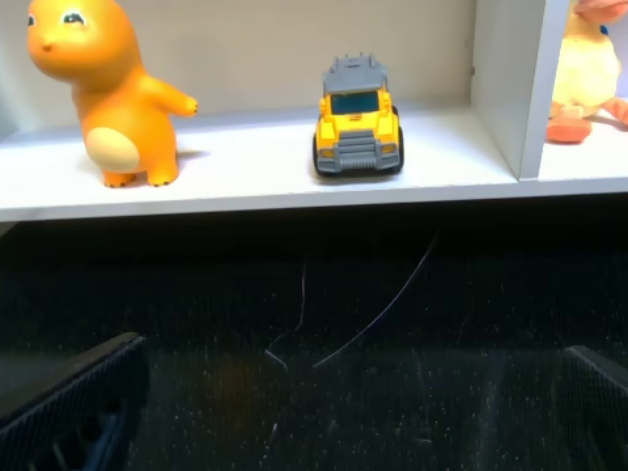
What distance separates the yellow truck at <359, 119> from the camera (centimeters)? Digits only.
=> 28.2
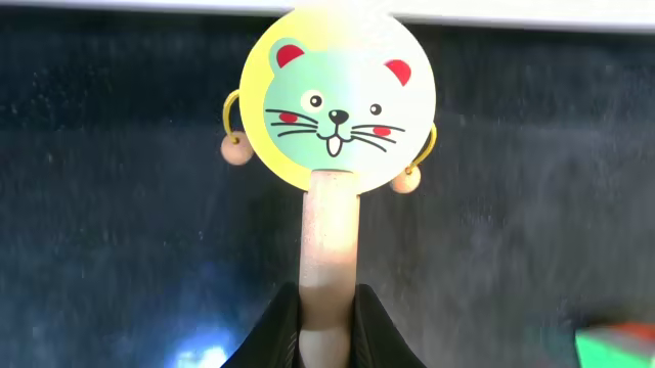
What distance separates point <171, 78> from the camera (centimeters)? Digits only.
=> 21.4
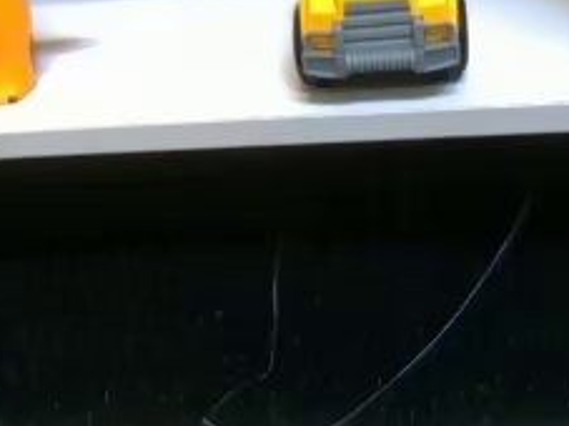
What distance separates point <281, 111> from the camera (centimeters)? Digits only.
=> 30.3
